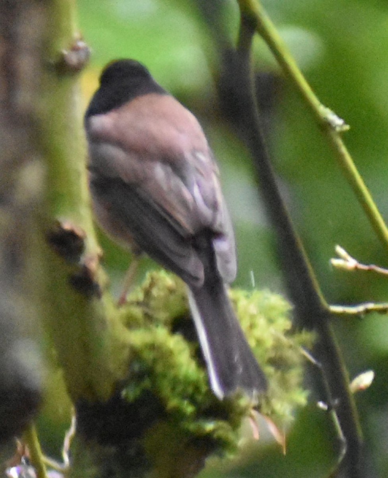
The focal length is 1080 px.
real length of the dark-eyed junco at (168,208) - 14.0 cm
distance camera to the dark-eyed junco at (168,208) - 41.3 cm
